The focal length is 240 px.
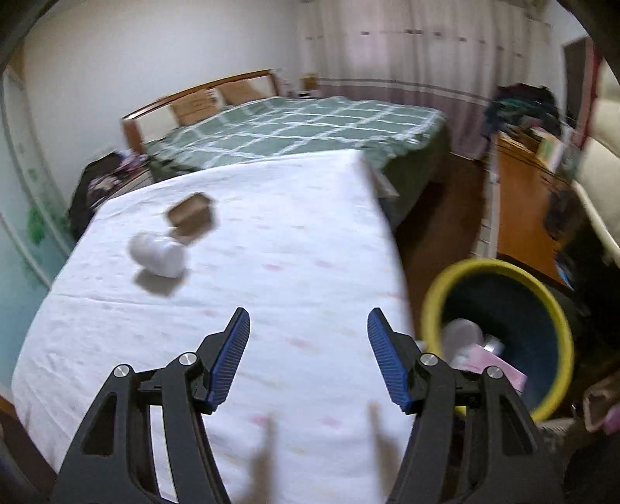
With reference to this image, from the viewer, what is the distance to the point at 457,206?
159.1 cm

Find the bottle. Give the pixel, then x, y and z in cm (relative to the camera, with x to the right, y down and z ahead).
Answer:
[157,254], at (-16.5, 0.1, 22.6)

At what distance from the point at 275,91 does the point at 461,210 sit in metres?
2.62

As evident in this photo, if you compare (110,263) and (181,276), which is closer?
(181,276)

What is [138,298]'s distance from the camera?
23.5 cm

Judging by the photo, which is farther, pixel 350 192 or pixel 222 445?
pixel 350 192

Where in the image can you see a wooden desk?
[523, 198]

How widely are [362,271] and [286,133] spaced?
1.28 metres

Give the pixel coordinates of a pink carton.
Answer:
[489,359]

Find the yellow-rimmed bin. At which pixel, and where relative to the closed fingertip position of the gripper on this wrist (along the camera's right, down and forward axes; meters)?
(500,330), offset (0.318, 0.090, 0.153)

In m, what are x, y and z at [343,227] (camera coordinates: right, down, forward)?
(0.043, -0.031, 0.277)

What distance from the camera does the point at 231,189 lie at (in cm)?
38.3

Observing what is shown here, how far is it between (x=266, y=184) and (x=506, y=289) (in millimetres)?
418

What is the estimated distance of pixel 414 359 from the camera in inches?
2.99

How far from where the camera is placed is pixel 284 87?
2.75 meters

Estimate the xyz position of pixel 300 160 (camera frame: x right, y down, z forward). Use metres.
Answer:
(-0.011, -0.162, 0.392)

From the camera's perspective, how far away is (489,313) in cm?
29.0

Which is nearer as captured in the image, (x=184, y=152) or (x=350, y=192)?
(x=350, y=192)

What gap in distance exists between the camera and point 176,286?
24.2 cm

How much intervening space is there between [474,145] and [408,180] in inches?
73.05

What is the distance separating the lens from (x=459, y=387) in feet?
0.20
